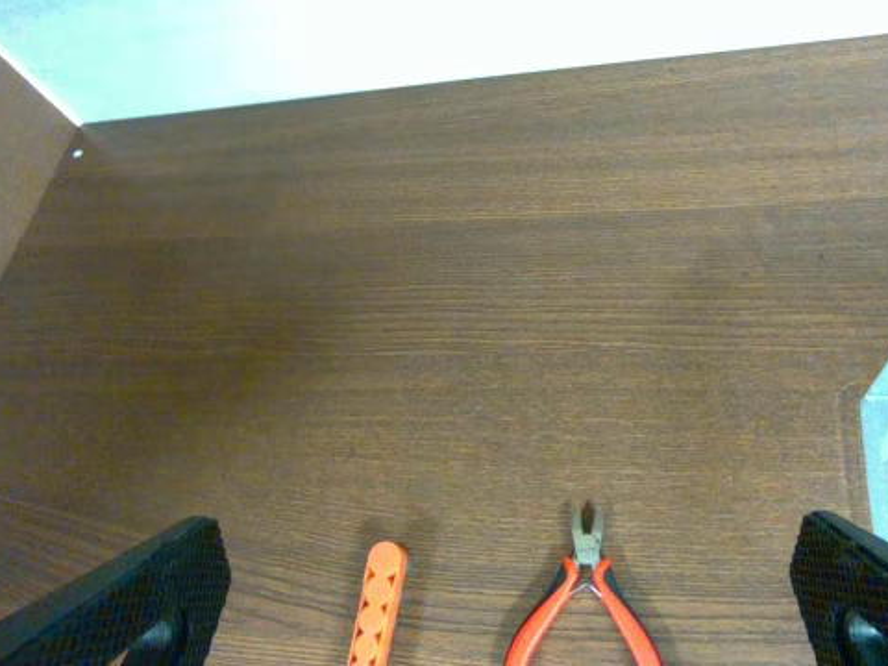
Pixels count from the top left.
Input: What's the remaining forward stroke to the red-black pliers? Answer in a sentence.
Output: Ignoring sideways offset, the red-black pliers are ahead of the fingertips along the approach axis by 0.169 m.
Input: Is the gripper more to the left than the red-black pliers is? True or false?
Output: true
